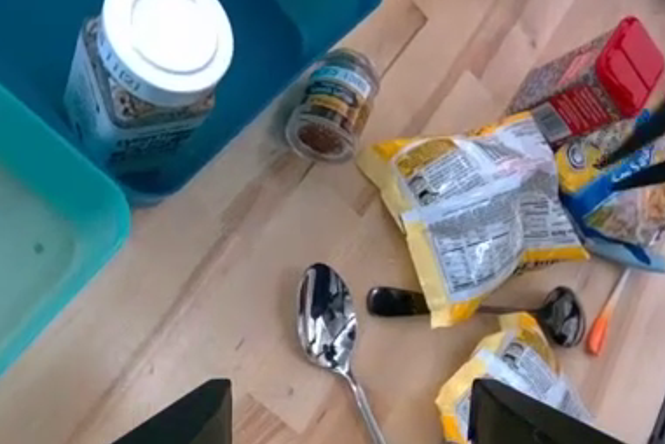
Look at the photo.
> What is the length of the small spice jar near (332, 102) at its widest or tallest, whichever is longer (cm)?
roughly 6.3cm
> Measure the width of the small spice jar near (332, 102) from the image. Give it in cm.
roughly 3.7cm
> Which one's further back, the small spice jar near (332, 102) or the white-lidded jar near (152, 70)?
the small spice jar
